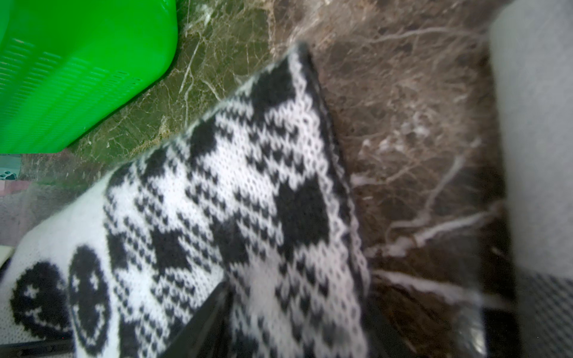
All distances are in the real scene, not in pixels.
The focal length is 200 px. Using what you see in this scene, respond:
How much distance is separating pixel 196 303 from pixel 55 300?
15.7 centimetres

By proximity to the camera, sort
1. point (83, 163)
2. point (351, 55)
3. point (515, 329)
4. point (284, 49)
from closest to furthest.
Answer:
1. point (515, 329)
2. point (351, 55)
3. point (284, 49)
4. point (83, 163)

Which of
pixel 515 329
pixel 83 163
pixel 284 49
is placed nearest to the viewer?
pixel 515 329

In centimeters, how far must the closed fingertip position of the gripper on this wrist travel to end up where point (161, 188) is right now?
8.2

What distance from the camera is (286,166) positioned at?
0.263 ft

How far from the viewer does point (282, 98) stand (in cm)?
8.2

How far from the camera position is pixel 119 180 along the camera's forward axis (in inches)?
4.83

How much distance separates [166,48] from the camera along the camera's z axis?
6.54 inches

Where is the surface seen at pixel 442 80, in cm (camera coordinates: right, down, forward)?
(6.8, -4.0, 8.7)

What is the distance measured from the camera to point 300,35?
0.398ft

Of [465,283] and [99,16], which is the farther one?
[99,16]

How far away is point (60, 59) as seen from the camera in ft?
0.432

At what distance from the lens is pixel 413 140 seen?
90 millimetres

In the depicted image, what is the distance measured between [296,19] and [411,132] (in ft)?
0.308

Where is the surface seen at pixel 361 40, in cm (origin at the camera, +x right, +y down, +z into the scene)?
(4.0, -6.7, 10.4)

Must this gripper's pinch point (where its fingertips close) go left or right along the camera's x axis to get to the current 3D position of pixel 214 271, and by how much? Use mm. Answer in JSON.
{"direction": "left", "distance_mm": 31}

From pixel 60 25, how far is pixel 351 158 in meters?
0.177

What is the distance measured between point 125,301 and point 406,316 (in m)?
0.149

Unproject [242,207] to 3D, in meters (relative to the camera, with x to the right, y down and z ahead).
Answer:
(-0.018, 0.011, 0.086)

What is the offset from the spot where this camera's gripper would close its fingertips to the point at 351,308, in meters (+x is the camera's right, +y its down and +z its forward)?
(0.021, -0.011, -0.029)

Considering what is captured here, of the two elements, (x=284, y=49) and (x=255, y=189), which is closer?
(x=255, y=189)

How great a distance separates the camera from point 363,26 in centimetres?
10.4

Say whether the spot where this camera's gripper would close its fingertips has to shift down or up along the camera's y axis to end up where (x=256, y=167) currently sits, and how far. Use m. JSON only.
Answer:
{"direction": "up", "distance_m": 0.055}

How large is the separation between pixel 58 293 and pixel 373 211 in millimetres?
237

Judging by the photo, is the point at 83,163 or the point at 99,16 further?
the point at 83,163

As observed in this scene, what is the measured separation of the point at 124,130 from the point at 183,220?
0.187 m

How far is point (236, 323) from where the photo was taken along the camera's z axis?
0.272ft
